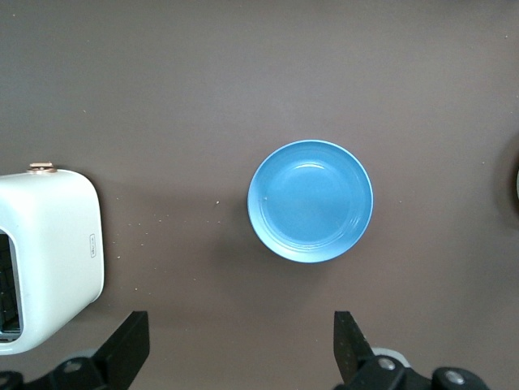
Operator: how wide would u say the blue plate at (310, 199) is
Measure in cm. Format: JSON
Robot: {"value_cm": 19.7}
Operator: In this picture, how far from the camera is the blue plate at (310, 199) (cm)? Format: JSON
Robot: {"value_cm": 51.5}
